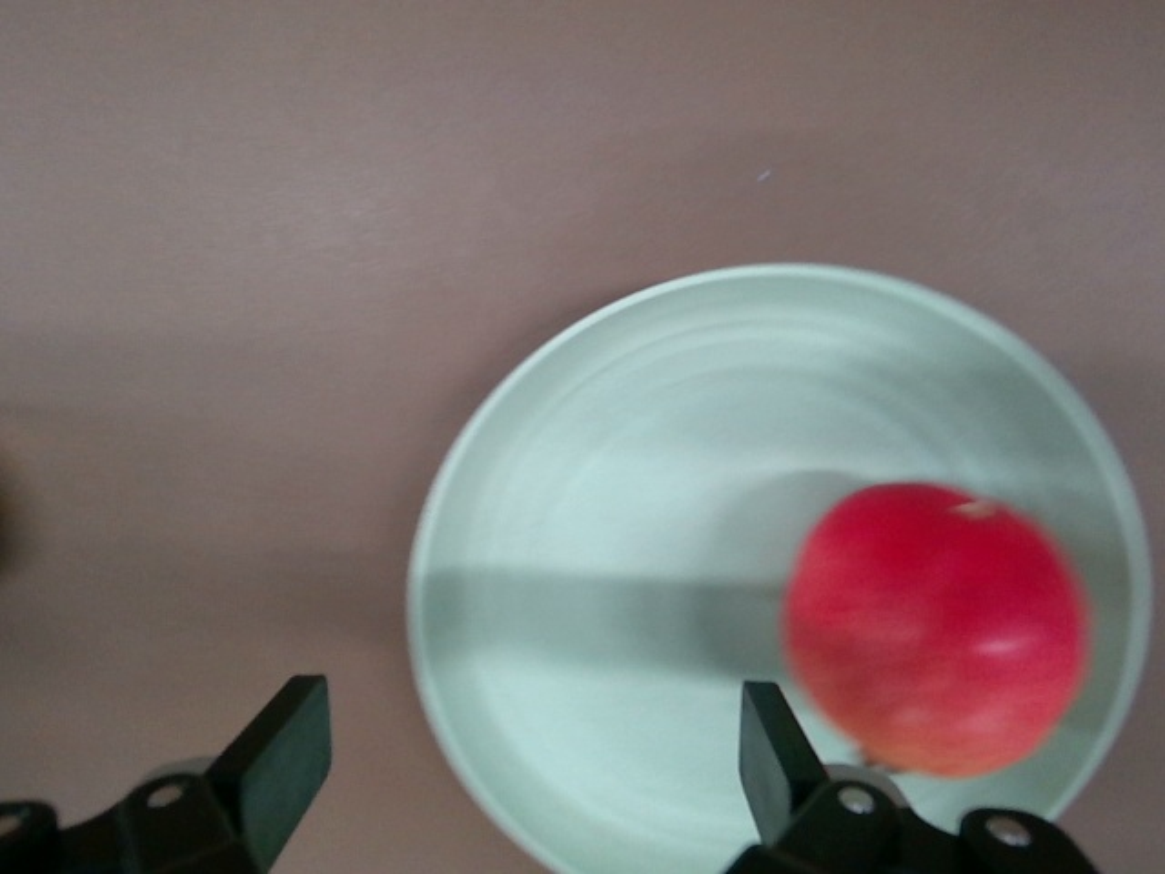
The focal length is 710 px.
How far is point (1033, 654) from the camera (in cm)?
16.6
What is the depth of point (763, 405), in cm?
22.5
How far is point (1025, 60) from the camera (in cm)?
20.5
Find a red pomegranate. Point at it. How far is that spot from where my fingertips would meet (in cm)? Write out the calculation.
Where the fingertips would meet: at (540, 696), depth ≈ 16.4 cm
Red pomegranate: at (934, 623), depth ≈ 16.9 cm
Forward = object depth − fingertip depth = 16.9 − 16.4 = 0.5 cm
Right of the fingertips ≈ 9.5 cm
Down from the fingertips ≈ -1.5 cm
Total distance = √(forward² + right² + down²) = √(0.5² + 9.5² + (-1.5)²) = 9.6 cm
